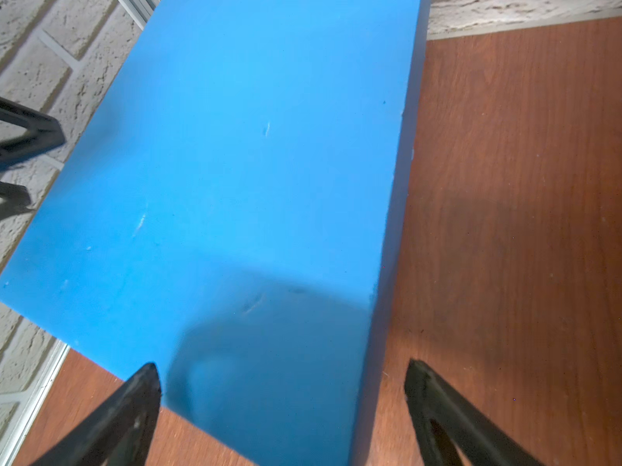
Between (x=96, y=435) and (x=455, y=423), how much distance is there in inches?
3.72

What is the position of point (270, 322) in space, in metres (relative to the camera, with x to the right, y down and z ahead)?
(-0.015, 0.030, 0.094)

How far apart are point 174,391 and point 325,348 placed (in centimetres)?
6.0

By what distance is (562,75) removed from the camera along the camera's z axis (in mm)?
229

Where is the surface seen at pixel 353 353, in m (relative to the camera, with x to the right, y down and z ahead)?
(0.013, 0.035, 0.083)

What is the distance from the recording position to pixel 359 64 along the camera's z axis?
12.8 centimetres

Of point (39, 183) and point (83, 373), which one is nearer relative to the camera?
point (83, 373)

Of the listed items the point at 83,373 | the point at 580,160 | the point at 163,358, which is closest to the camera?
the point at 163,358

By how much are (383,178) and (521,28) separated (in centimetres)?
27.0

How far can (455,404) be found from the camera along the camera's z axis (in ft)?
0.254

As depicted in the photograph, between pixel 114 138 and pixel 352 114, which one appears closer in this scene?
pixel 352 114

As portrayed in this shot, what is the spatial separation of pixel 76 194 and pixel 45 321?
75mm

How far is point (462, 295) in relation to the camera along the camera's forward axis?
18.8cm

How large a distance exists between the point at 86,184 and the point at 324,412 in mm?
186

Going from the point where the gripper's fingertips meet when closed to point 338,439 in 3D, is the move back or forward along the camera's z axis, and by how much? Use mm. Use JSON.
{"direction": "back", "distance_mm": 19}

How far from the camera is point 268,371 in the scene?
88mm

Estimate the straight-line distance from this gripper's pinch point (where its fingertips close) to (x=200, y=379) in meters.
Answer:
0.033

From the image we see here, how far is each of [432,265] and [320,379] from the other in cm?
14.6

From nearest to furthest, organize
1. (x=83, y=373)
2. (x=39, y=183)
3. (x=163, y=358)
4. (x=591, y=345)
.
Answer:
1. (x=163, y=358)
2. (x=591, y=345)
3. (x=83, y=373)
4. (x=39, y=183)

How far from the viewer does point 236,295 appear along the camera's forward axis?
0.101m

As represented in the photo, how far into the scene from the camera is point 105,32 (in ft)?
1.121

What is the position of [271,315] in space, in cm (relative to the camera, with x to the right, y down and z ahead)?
(-1.5, 2.8, 9.4)

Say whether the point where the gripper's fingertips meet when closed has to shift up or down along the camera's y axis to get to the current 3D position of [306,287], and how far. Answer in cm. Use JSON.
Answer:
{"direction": "up", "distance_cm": 3.1}

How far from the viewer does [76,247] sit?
0.139m

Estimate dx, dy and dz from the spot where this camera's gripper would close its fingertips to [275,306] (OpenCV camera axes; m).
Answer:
(-0.005, -0.024, 0.000)

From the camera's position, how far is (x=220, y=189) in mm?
124

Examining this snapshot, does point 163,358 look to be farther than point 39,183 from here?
No
